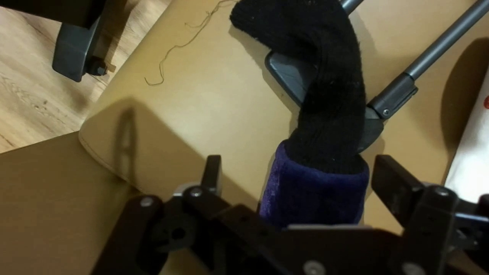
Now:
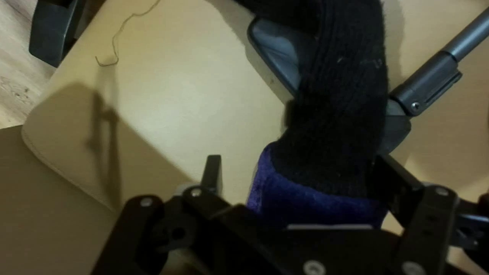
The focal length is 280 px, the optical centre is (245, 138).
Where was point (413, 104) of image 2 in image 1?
[384, 110]
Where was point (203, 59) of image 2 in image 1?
[230, 79]
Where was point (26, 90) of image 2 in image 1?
[45, 102]
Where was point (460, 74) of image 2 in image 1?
[416, 88]
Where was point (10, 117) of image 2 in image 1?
[29, 127]
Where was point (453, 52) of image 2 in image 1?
[411, 74]
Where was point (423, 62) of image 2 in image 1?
[391, 80]
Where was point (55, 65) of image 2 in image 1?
[77, 80]
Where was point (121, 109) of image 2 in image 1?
[165, 118]
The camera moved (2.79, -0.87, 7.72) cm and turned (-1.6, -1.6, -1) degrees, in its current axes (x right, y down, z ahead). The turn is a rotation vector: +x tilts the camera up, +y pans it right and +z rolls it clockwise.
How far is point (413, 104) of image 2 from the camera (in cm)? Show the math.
Same point in image 1: (384, 110)
Lens distortion: small
Without the rotation = (384, 110) rotated by (1.6, 1.6, 1) degrees = (395, 104)
Parallax in x = 395 - 413 = -18 px
Pixels from centre = 395 - 245 = 150 px
Depth = (focal length · move right - pixels from centre · move ahead) / parallax = (280 · 2.79 - 150 · 7.72) / (-18) = (781.2 - 1158) / (-18) = -376.8 / (-18) = 20.9 cm
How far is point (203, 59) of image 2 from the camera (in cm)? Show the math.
Same point in image 1: (230, 79)
Lens distortion: small
Without the rotation = (230, 79) rotated by (1.6, 1.6, 1) degrees = (239, 71)
Parallax in x = 239 - 203 = 36 px
Pixels from centre = 239 - 245 = -6 px
Depth = (focal length · move right - pixels from centre · move ahead) / parallax = (280 · 2.79 - (-6) · 7.72) / 36 = (781.2 - (-46.32)) / 36 = 827.52 / 36 = 23.0 cm
